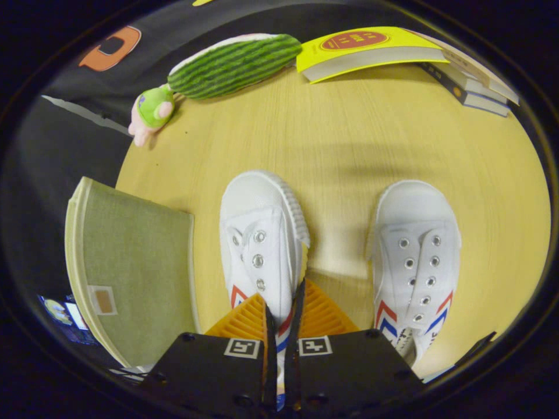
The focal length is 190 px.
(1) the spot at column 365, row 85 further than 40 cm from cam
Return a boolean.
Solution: false
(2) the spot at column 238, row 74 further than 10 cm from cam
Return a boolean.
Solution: true
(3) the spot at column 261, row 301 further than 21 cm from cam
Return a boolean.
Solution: false
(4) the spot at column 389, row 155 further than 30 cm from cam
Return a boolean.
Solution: false
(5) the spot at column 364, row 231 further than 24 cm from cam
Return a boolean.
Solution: false
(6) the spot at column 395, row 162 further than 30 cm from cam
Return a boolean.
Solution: false
